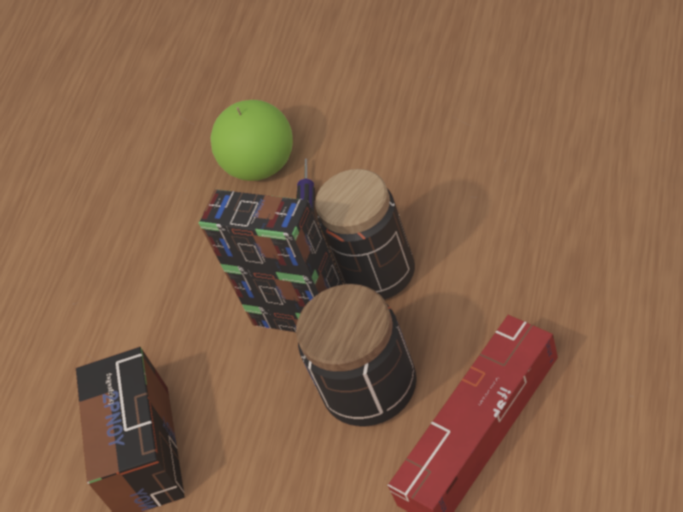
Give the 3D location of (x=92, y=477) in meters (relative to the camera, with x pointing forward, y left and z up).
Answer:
(1.093, 0.209, -0.186)

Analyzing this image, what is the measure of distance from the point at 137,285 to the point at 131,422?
224 millimetres

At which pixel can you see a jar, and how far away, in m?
(356, 355), 1.063 m

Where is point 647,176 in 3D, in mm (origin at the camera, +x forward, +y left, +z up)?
(1234, -291, 76)

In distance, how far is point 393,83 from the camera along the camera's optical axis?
1.394 m

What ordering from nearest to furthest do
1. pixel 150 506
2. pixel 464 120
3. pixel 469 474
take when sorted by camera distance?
pixel 469 474
pixel 150 506
pixel 464 120

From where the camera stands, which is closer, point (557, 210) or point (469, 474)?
point (469, 474)

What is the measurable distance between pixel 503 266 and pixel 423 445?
21.9 centimetres

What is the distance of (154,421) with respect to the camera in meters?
1.127

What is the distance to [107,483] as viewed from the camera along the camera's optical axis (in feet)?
3.610

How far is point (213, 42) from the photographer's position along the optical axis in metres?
1.506

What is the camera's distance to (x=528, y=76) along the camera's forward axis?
1351mm

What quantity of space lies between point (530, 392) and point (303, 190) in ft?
1.090

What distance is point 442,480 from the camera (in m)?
1.049

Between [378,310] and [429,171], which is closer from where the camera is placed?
[378,310]

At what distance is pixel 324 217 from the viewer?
3.751 feet

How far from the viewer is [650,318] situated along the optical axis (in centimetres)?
113.9

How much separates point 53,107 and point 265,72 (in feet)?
0.840
